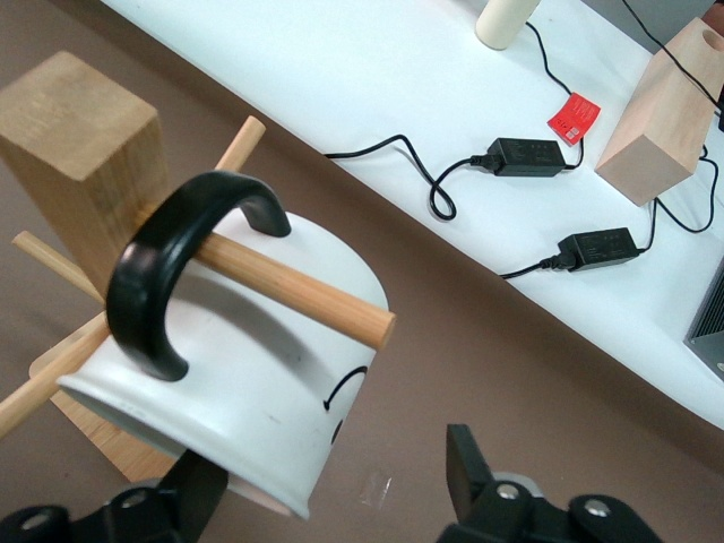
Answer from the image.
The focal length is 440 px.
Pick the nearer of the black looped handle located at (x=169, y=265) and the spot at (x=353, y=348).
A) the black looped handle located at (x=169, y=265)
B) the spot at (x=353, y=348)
A
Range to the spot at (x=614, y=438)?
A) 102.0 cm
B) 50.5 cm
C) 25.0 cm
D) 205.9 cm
B
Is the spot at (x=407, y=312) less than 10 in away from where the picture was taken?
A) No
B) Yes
A
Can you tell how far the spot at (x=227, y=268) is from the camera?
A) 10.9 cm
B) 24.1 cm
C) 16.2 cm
A
